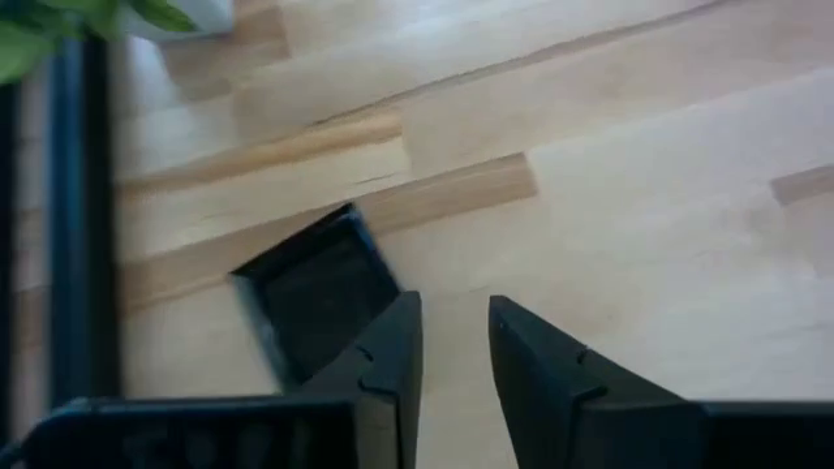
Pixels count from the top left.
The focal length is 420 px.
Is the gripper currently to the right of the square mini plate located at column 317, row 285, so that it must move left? yes
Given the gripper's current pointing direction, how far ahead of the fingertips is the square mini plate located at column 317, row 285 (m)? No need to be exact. about 0.07 meters
